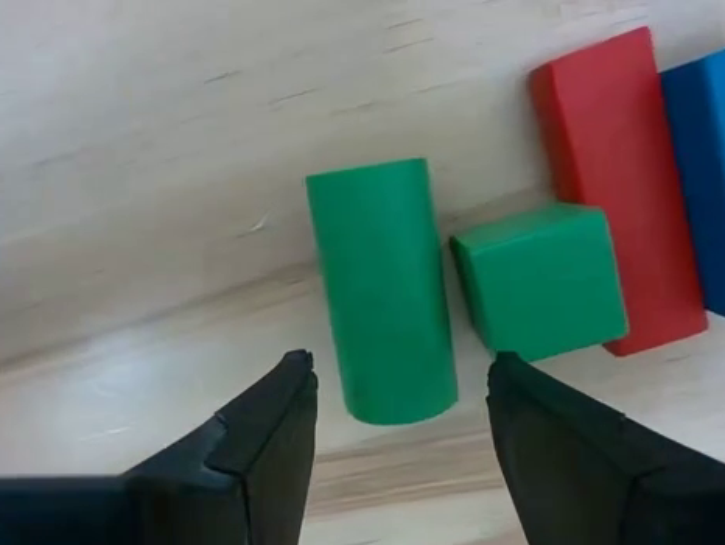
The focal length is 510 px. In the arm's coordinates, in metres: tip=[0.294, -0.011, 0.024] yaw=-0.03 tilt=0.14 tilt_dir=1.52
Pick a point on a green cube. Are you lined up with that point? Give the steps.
Green cube: pixel (539, 281)
Where the gripper would land: (401, 362)
Offset right in the image ≈ 0.029 m
Offset up in the image ≈ 0.019 m
Image right, in the arm's axes = (cos(yaw), sin(yaw)) = (cos(-0.03), sin(-0.03)) = (1.000, -0.030)
Image up, in the arm's axes = (-sin(yaw), cos(yaw)) = (0.030, 1.000)
Move = offset right × image right + offset up × image up = 0.029 × (1.000, -0.030) + 0.019 × (0.030, 1.000) = (0.030, 0.018) m
Goal = tip + move = (0.294, -0.011) + (0.030, 0.018) = (0.324, 0.007) m
Length of the move = √(0.030² + 0.018²) = 0.035 m
Lined up (within 0.02 m)? 0.035 ≥ 0.02, so no
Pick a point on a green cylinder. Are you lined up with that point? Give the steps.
Green cylinder: pixel (381, 290)
Where the gripper would land: (401, 362)
Offset right in the image ≈ -0.006 m
Offset up in the image ≈ 0.017 m
Image right, in the arm's axes = (cos(yaw), sin(yaw)) = (cos(-0.03), sin(-0.03)) = (1.000, -0.030)
Image up, in the arm's axes = (-sin(yaw), cos(yaw)) = (0.030, 1.000)
Move = offset right × image right + offset up × image up = -0.006 × (1.000, -0.030) + 0.017 × (0.030, 1.000) = (-0.005, 0.017) m
Goal = tip + move = (0.294, -0.011) + (-0.005, 0.017) = (0.289, 0.006) m
Length of the move = √((-0.005)² + 0.017²) = 0.018 m
Lined up (within 0.02 m)? 0.018 < 0.02, so yes
